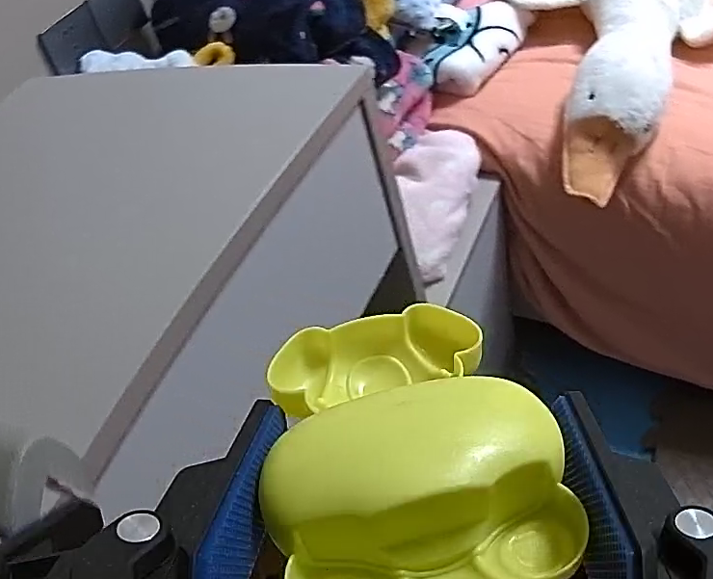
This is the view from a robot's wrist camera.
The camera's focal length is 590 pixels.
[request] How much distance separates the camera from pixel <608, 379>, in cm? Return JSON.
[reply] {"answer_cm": 97.7}
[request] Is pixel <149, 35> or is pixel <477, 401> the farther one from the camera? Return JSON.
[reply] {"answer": "pixel <149, 35>"}
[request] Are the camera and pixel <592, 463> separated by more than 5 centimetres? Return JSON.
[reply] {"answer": true}
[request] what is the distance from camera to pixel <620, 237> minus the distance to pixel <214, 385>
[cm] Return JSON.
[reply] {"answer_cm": 40.3}
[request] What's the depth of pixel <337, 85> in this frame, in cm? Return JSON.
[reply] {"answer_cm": 39.7}
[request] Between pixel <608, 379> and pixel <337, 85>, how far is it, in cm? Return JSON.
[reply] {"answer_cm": 79.9}
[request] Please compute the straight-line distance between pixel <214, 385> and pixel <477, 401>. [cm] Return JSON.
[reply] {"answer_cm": 25.5}
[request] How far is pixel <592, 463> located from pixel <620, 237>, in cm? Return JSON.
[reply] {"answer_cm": 71.7}
